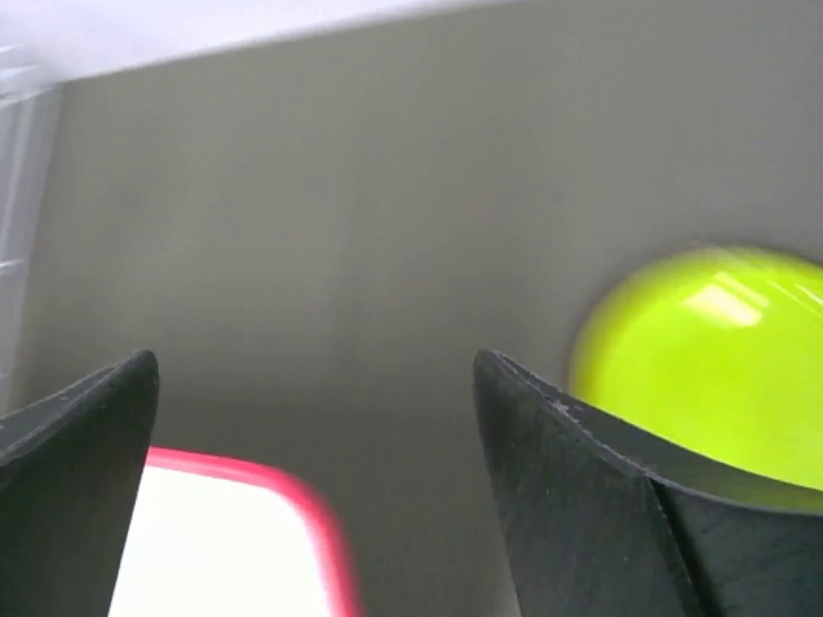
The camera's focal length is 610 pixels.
- the green plate at (702, 352) distance along gripper axis: 3.8 inches.
- the green plate at (702, 352) lateral side: Right.
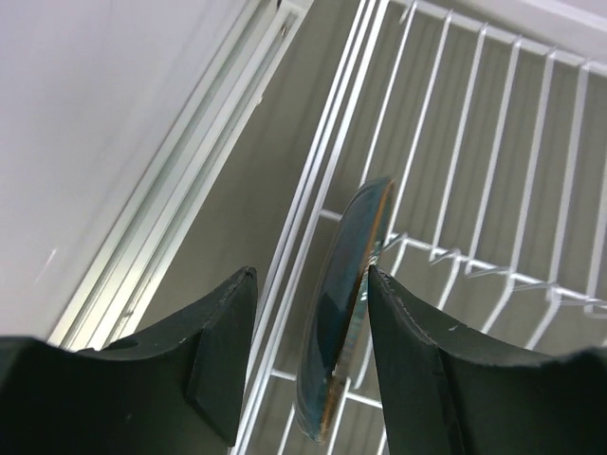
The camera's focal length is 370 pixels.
- the dish rack at (484, 118) distance along gripper axis: 7.1 inches.
- the dish rack at (484, 118) lateral side: Right.
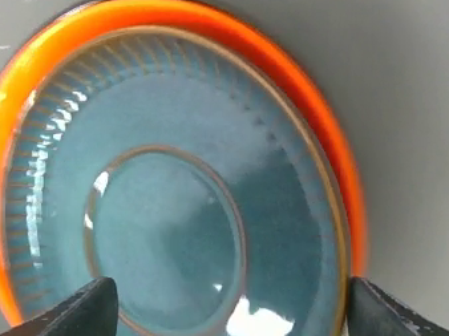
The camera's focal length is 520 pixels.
- the orange plate at (89, 21) distance along gripper axis: 3.3 inches.
- the orange plate at (89, 21) lateral side: Left.
